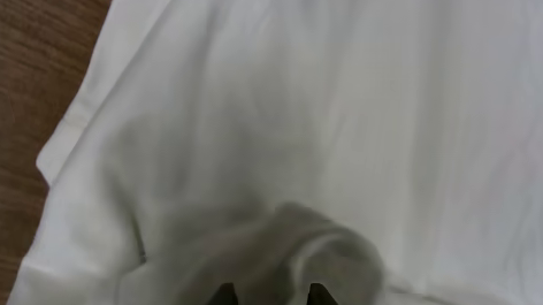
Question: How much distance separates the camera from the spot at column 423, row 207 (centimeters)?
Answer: 20.5 cm.

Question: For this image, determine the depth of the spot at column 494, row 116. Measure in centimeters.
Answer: 21.4 cm.

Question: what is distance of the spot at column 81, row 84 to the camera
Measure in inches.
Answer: 4.7 in.

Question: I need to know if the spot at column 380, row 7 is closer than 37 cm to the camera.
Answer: Yep.

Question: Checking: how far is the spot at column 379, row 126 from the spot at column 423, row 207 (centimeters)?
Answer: 6.2 cm.

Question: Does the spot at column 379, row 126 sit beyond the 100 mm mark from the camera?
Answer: Yep.

